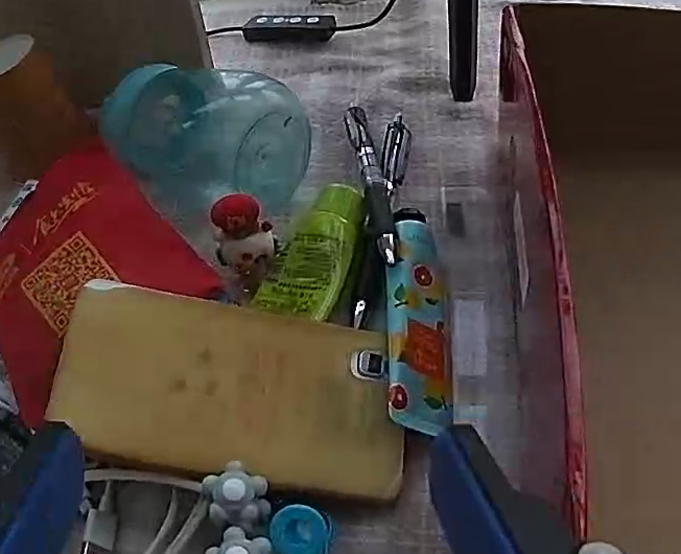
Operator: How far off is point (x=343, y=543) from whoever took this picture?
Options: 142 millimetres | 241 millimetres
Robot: 241 millimetres
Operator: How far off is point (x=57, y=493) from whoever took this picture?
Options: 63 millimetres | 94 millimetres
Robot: 94 millimetres
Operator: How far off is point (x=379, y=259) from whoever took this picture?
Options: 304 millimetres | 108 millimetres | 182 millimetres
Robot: 304 millimetres
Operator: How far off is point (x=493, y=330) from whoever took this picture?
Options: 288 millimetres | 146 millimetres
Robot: 288 millimetres
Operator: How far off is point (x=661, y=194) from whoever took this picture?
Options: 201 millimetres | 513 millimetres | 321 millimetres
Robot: 321 millimetres
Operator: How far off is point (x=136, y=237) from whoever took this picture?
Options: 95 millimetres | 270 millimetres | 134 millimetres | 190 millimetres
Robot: 270 millimetres
